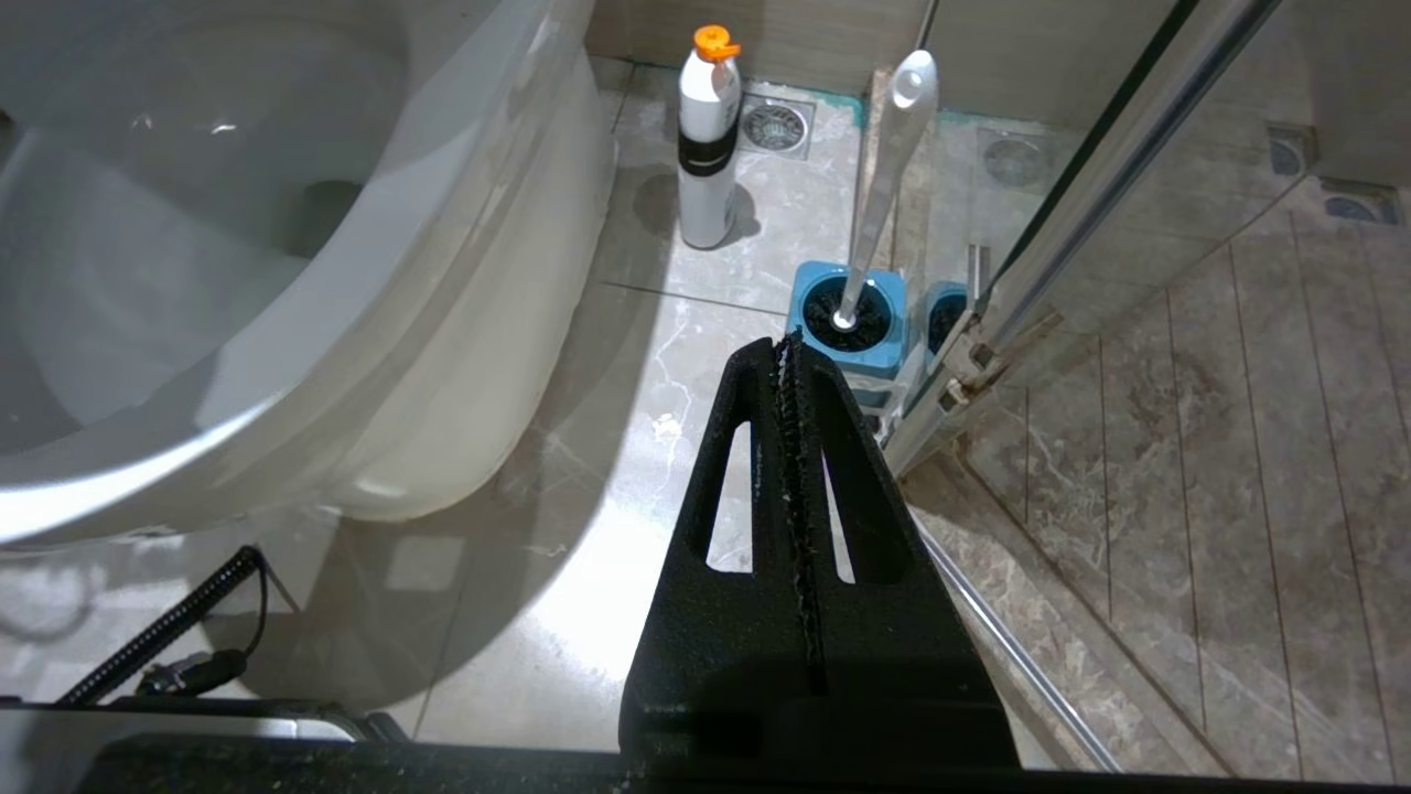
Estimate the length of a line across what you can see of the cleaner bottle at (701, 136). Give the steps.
Physical size ~ 6.2 cm
Edges: (678, 136), (738, 137)
Size in pixels = sqrt((738 - 678)**2 + (137 - 136)**2) = 60 px
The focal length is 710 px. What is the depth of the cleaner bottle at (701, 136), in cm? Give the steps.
Depth = focal length * physical size / size in pixels = 710 * 6.2 / 60 = 73.4 cm
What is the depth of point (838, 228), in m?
0.87
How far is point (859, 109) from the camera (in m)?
0.95
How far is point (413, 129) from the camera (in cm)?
40.2
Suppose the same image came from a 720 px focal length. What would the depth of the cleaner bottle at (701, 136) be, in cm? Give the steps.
Depth = focal length * physical size / size in pixels = 720 * 6.2 / 60 = 74.4 cm
